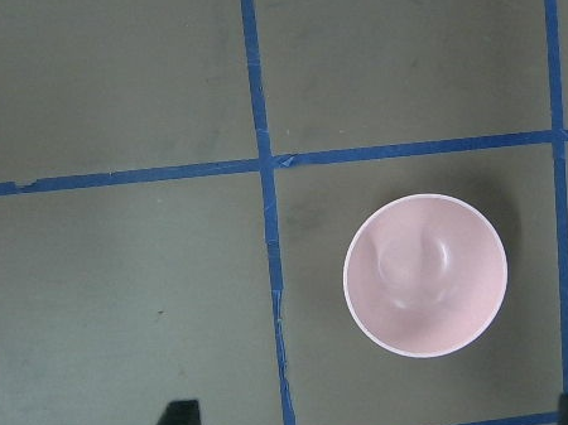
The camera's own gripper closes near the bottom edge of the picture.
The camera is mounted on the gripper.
How far is the bowl near (426,273) from the end effector fingertips?
Answer: Estimated at 314 millimetres.
